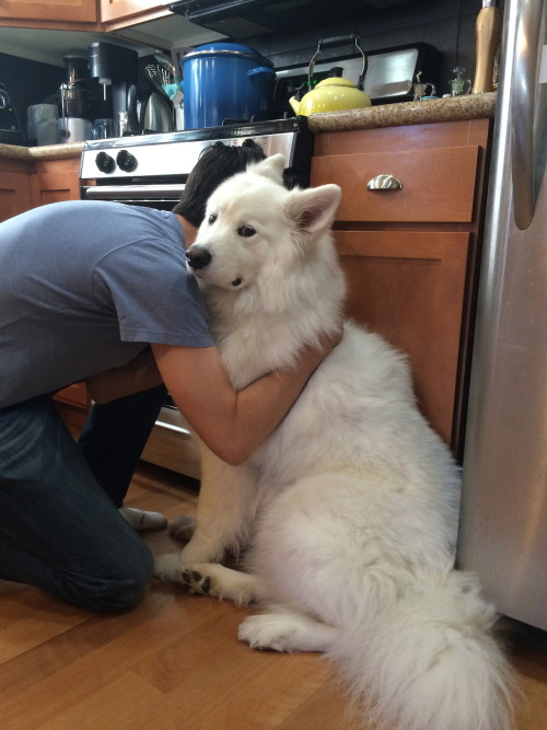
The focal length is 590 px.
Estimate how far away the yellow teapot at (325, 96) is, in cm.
203.3
